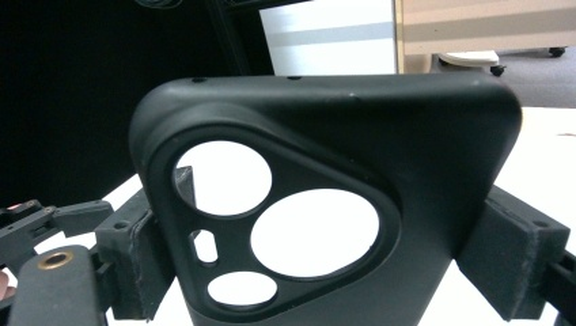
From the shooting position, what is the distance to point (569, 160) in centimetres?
29.0

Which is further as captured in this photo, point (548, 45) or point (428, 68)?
point (428, 68)

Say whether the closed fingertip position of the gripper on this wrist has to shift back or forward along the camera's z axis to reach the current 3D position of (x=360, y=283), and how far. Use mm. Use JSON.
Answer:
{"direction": "back", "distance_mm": 32}

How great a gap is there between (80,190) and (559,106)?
206.2cm

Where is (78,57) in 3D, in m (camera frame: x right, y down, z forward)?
(-0.797, -0.400, 1.116)

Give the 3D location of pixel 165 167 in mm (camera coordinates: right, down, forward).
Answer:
(-25, 1, 60)

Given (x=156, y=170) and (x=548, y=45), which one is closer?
(x=156, y=170)

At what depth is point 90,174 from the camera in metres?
1.191

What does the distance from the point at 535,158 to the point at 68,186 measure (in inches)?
54.36

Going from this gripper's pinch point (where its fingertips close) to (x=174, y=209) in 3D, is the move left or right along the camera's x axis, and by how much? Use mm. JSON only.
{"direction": "left", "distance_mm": 34}

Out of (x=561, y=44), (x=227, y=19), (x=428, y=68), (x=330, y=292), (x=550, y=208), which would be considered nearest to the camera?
(x=330, y=292)

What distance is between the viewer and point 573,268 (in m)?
0.065

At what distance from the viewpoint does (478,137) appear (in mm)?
62

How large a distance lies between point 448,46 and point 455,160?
58.02 inches

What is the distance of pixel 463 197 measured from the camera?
70 mm

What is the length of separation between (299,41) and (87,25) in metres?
0.977

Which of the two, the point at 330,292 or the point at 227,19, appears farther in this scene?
the point at 227,19

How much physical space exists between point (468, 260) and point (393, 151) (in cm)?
4.3

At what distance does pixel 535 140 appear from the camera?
324 millimetres

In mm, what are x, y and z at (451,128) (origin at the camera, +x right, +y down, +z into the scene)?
(34, -7, 61)

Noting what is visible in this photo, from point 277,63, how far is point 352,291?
1.811 m

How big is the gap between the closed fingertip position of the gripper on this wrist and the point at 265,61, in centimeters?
147.3

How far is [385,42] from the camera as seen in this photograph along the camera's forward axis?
1.378 metres

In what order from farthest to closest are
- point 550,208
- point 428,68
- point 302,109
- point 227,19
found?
point 428,68 > point 227,19 > point 550,208 > point 302,109

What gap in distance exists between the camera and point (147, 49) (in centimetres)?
132.9

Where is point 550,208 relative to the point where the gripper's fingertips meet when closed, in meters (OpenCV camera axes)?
(0.220, 0.033, 0.142)

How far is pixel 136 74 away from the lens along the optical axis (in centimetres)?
130.5
